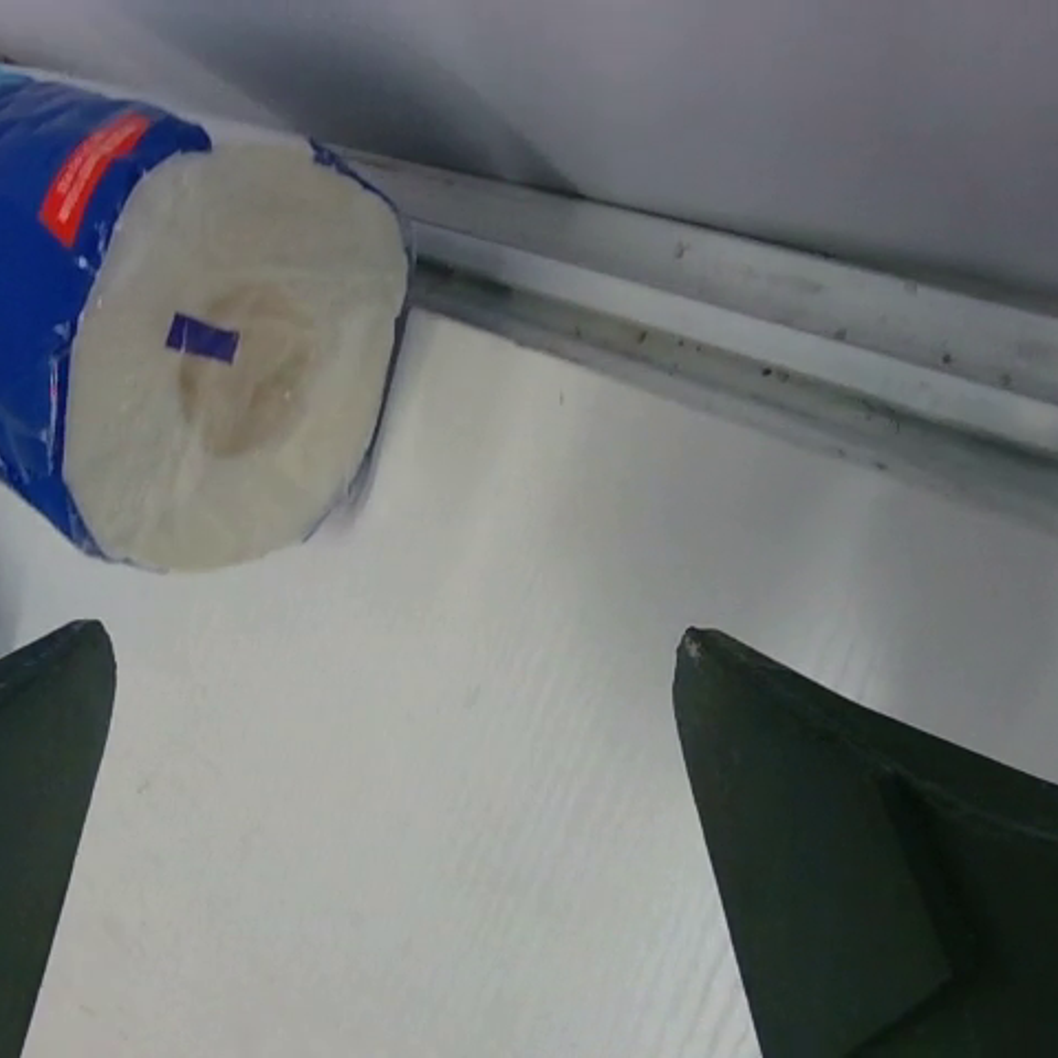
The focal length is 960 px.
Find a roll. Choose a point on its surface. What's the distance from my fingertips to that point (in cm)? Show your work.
Where the fingertips would meet: at (392, 645), depth ≈ 14.9 cm
Roll: at (128, 270), depth ≈ 18.9 cm
Ahead = object depth - fingertip depth = 18.9 - 14.9 = 4.0 cm
Right of the fingertips ≈ -5.3 cm
Down from the fingertips ≈ -6.9 cm
Total distance = √(ahead² + right² + down²) = √(4.0² + (-5.3)² + (-6.9)²) = 9.6 cm
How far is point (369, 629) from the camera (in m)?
0.27
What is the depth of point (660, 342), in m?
0.23
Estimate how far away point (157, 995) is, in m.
0.32
